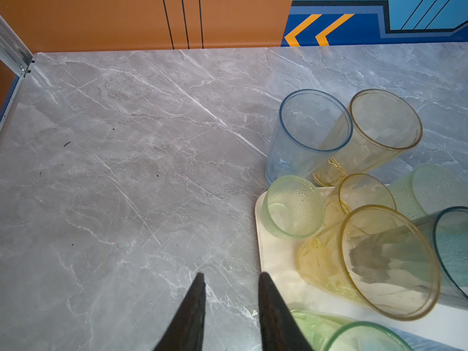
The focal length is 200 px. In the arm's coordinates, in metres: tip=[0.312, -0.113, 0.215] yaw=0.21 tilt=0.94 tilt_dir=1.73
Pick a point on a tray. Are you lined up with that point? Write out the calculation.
Tray: at (463, 333)
Going straight down, the gripper lands at: (220, 282)
Gap right in the picture ≈ 0.328 m
Gap up in the picture ≈ -0.059 m
Picture right, in the arm's axes = (cos(yaw), sin(yaw)) = (cos(0.21), sin(0.21)) = (0.978, 0.208)
Picture up, in the arm's axes = (-sin(yaw), cos(yaw)) = (-0.208, 0.978)
Move = gap right * picture right + gap up * picture up = 0.328 * (0.978, 0.208) + (-0.059) * (-0.208, 0.978) = (0.333, 0.011) m
Goal = tip + move = (0.312, -0.113) + (0.333, 0.011) = (0.645, -0.102) m
Length of the move = sqrt(0.333^2 + 0.011^2) = 0.333 m
Lined up (within 0.02 m)? 0.333 >= 0.02, so no
